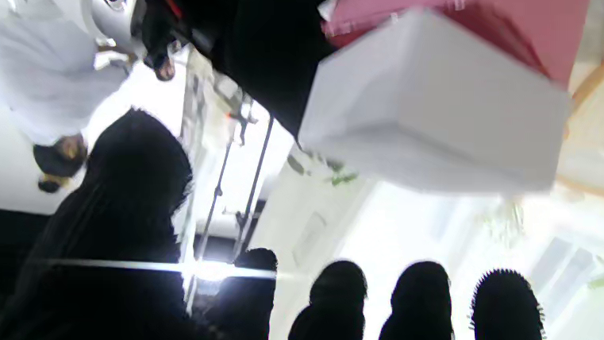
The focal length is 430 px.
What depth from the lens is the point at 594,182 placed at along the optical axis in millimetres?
535

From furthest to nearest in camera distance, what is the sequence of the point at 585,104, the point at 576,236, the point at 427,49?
1. the point at 585,104
2. the point at 576,236
3. the point at 427,49

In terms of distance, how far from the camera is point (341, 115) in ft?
0.416

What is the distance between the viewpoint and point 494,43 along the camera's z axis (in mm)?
113

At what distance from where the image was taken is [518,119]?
0.118m

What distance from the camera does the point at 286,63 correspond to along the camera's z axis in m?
0.169

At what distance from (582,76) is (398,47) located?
2.057 feet

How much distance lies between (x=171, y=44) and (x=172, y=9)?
2.0 centimetres

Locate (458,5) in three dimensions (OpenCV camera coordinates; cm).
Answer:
(3.8, -4.0, 10.6)

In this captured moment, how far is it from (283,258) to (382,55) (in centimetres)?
108.4

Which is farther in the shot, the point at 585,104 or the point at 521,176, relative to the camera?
the point at 585,104

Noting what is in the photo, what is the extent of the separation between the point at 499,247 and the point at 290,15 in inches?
22.74

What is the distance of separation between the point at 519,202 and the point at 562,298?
170mm

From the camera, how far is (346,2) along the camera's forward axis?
14.1 cm

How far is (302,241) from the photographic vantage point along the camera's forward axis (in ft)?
3.666

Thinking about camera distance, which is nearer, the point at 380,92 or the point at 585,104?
the point at 380,92

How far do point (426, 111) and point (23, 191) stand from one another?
377.2cm

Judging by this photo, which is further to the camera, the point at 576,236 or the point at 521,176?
the point at 576,236

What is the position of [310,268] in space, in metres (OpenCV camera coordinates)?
(0.021, 0.237, 1.033)

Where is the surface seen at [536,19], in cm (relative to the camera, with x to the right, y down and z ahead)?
(6.3, -4.0, 11.5)

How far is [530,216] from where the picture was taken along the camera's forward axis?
0.601 m

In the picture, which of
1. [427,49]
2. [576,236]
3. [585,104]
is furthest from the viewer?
[585,104]

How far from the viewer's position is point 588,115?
579mm
